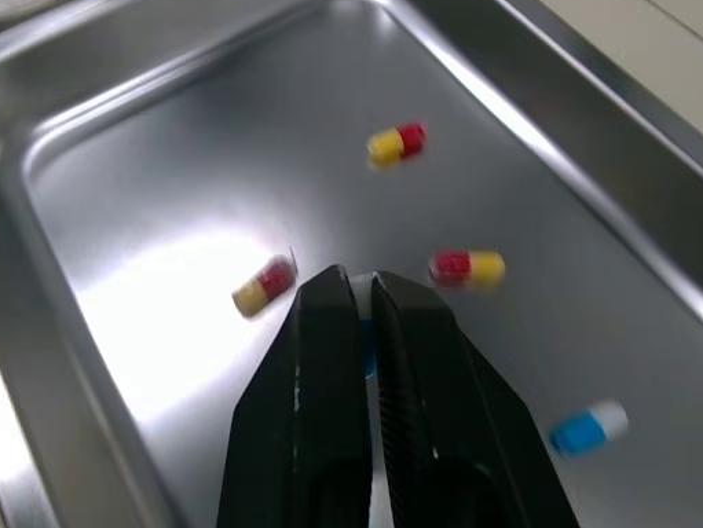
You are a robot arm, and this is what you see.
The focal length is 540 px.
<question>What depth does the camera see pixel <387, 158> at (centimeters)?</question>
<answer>19.6 cm</answer>
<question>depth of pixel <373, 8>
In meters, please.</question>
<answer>0.221 m</answer>
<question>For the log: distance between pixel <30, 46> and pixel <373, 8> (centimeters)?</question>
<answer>13.3 cm</answer>
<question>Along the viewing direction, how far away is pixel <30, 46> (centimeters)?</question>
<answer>18.0 cm</answer>
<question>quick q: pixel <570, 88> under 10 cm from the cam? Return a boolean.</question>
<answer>False</answer>
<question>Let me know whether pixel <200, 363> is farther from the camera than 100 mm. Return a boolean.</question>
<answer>True</answer>
